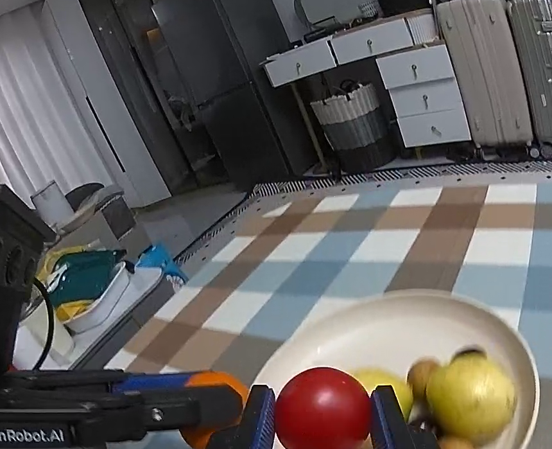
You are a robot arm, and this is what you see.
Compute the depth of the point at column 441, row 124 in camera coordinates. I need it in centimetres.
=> 189.0 cm.
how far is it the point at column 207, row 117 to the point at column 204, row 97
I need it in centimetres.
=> 14.3 cm.
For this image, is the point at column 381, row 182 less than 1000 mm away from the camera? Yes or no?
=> No.
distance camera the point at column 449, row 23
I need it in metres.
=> 1.573 m.
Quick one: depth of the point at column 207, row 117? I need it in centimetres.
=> 262.8 cm.
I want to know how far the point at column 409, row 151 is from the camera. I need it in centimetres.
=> 221.2 cm.
